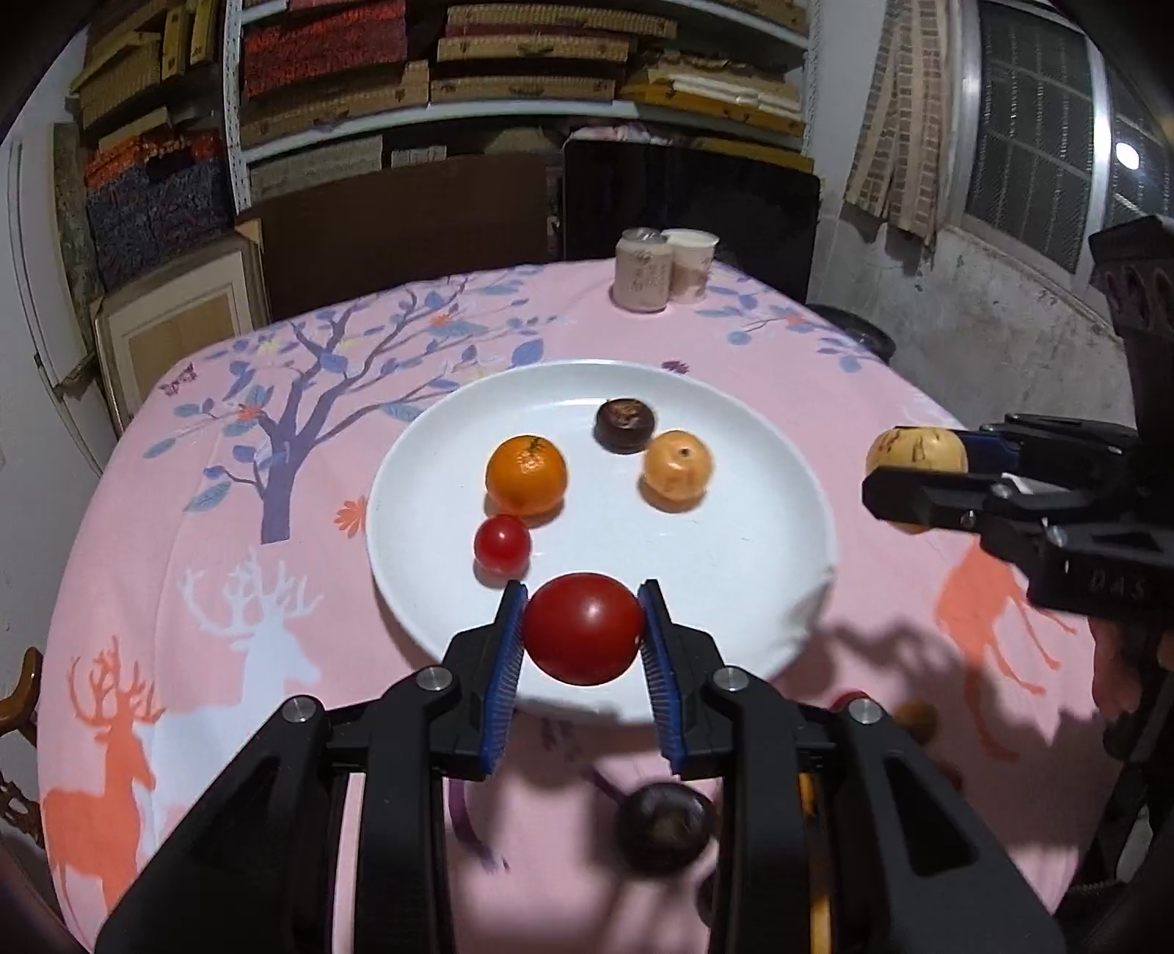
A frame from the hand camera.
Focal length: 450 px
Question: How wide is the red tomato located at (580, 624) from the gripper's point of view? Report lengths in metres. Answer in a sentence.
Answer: To fit around the red tomato located at (580, 624), the fingers should spread 0.028 metres.

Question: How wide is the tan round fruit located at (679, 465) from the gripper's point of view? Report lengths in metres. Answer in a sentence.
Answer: To fit around the tan round fruit located at (679, 465), the fingers should spread 0.041 metres.

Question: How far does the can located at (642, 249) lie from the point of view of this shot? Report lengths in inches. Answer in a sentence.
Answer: Along the camera's viewing axis, the can located at (642, 249) is 17.5 inches out.

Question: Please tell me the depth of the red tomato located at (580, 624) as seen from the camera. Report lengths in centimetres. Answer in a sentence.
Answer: Seen from the camera, the red tomato located at (580, 624) lies at a depth of 10.0 centimetres.

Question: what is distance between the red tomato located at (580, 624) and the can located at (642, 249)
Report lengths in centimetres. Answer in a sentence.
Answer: The vector from the red tomato located at (580, 624) to the can located at (642, 249) has a length of 45.5 centimetres.

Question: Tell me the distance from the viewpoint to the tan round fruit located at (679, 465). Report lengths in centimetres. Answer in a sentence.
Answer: Along the camera's viewing axis, the tan round fruit located at (679, 465) is 25.5 centimetres out.

